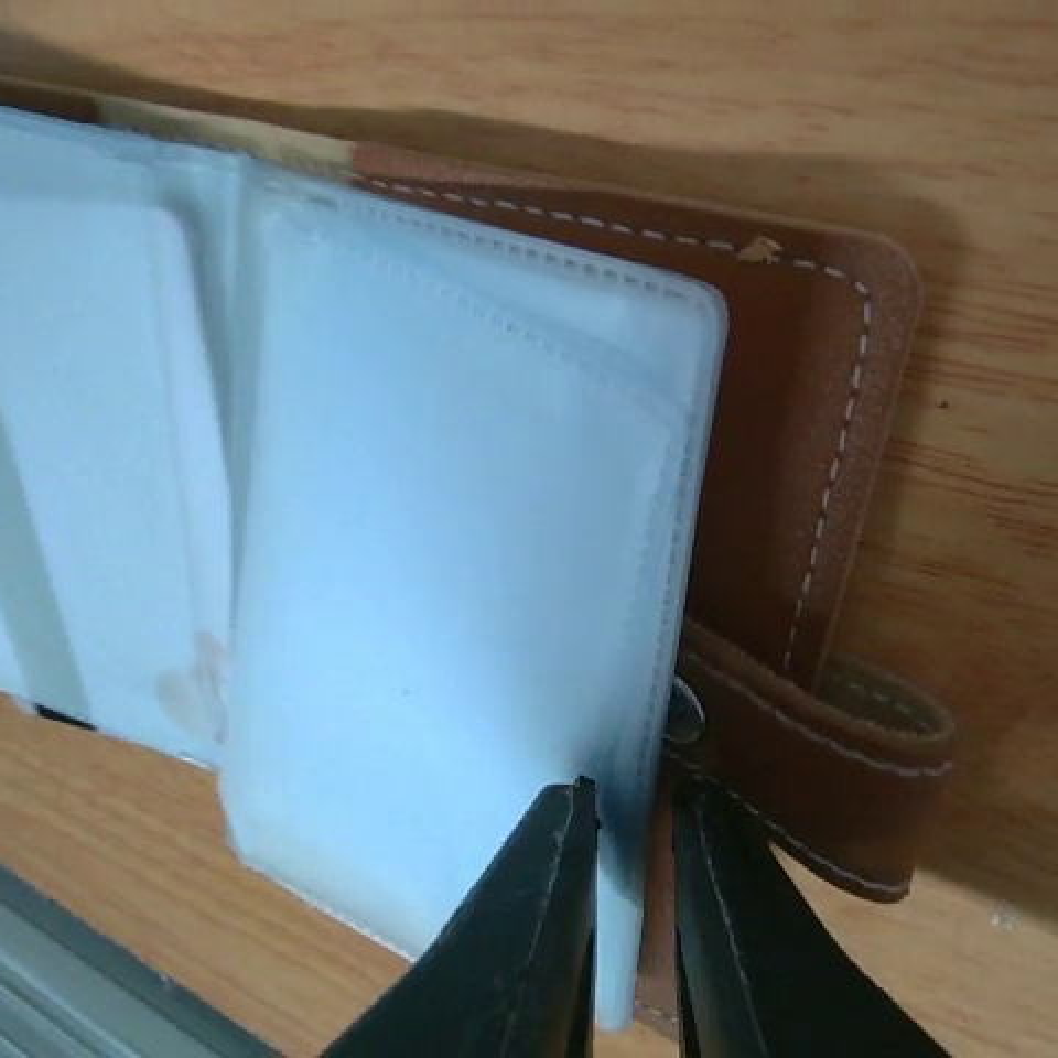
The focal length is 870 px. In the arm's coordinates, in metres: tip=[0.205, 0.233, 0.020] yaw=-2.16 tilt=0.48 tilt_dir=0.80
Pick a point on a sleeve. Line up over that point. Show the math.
Sleeve: pixel (459, 552)
Spot straight below the gripper: (634, 829)
Offset right in the picture ≈ -0.020 m
Offset up in the picture ≈ 0.030 m
Picture right, in the arm's axes = (cos(yaw), sin(yaw)) = (cos(-2.16), sin(-2.16)) = (-0.556, -0.831)
Picture up, in the arm's axes = (-sin(yaw), cos(yaw)) = (0.831, -0.556)
Move = offset right × picture right + offset up × picture up = -0.020 × (-0.556, -0.831) + 0.030 × (0.831, -0.556) = (0.036, 0.000) m
Target = tip + move = (0.205, 0.233) + (0.036, 0.000) = (0.241, 0.233) m
Length of the move = √(0.036² + 0.000²) = 0.036 m
Lined up already (within 0.02 m)? 0.036 ≥ 0.02, so no
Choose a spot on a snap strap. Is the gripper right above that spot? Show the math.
Snap strap: pixel (867, 761)
Spot straight below the gripper: (634, 829)
Offset right in the picture ≈ 0.024 m
Offset up in the picture ≈ 0.017 m
Picture right, in the arm's axes = (cos(yaw), sin(yaw)) = (cos(-2.16), sin(-2.16)) = (-0.556, -0.831)
Picture up, in the arm's axes = (-sin(yaw), cos(yaw)) = (0.831, -0.556)
Move = offset right × picture right + offset up × picture up = 0.024 × (-0.556, -0.831) + 0.017 × (0.831, -0.556) = (0.001, -0.029) m
Target = tip + move = (0.205, 0.233) + (0.001, -0.029) = (0.206, 0.204) m
Length of the move = √(0.001² + (-0.029)²) = 0.029 m
Lined up (within 0.02 m)? 0.029 ≥ 0.02, so no
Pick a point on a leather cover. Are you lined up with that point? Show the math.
Leather cover: pixel (801, 486)
Spot straight below the gripper: (634, 829)
Offset right in the picture ≈ 0.014 m
Offset up in the picture ≈ 0.039 m
Picture right, in the arm's axes = (cos(yaw), sin(yaw)) = (cos(-2.16), sin(-2.16)) = (-0.556, -0.831)
Picture up, in the arm's axes = (-sin(yaw), cos(yaw)) = (0.831, -0.556)
Move = offset right × picture right + offset up × picture up = 0.014 × (-0.556, -0.831) + 0.039 × (0.831, -0.556) = (0.025, -0.033) m
Target = tip + move = (0.205, 0.233) + (0.025, -0.033) = (0.230, 0.200) m
Length of the move = √(0.025² + (-0.033)²) = 0.041 m
Lined up (within 0.02 m)? 0.041 ≥ 0.02, so no
